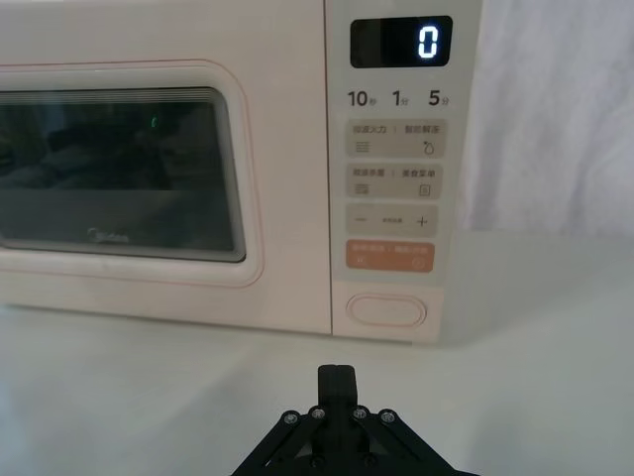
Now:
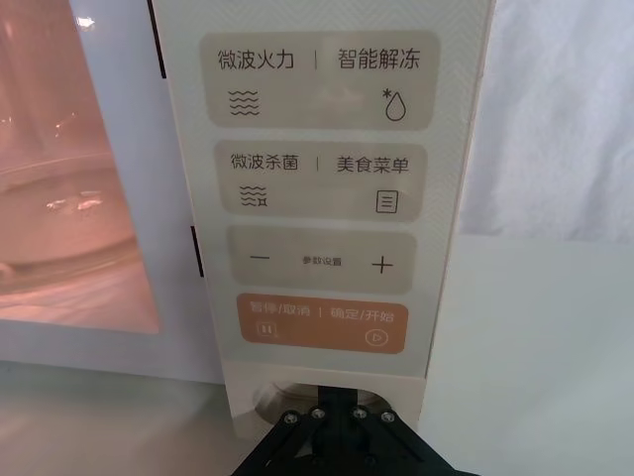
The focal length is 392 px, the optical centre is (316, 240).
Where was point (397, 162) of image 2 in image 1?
[430, 172]
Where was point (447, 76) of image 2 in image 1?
[450, 136]
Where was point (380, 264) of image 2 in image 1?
[421, 221]
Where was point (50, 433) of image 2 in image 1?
[215, 337]
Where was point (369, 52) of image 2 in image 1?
[418, 126]
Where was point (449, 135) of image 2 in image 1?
[452, 160]
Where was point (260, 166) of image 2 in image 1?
[366, 174]
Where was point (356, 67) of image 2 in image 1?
[412, 132]
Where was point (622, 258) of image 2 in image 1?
[588, 245]
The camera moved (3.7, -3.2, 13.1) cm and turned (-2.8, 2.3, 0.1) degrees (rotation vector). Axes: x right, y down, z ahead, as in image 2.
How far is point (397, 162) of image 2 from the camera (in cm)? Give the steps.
Same point in image 1: (430, 172)
Lens distortion: small
Corrected for the turn = (430, 172) rotated by (2.8, -2.3, -0.1) degrees = (414, 153)
Disparity in x = 414 − 397 = 17 px
Pixels from centre = 414 − 316 = 98 px
Depth = (focal length × move right − pixels from centre × move ahead) / disparity = (392 × 3.7 − 98 × 13.1) / 17 = (1450.4 − 1283.8) / 17 = 166.6 / 17 = 9.8 cm
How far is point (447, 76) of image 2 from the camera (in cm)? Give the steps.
Same point in image 1: (450, 136)
Lens distortion: small
Corrected for the turn = (450, 136) rotated by (2.8, -2.3, -0.1) degrees = (434, 116)
Disparity in y = 116 − 76 = 40 px
Pixels from centre = 116 − 240 = -124 px
Depth = (focal length × move down − pixels from centre × move ahead) / disparity = (392 × (-3.2) − (-124) × 13.1) / 40 = (-1254.4 − (-1624.4)) / 40 = 370 / 40 = 9.2 cm
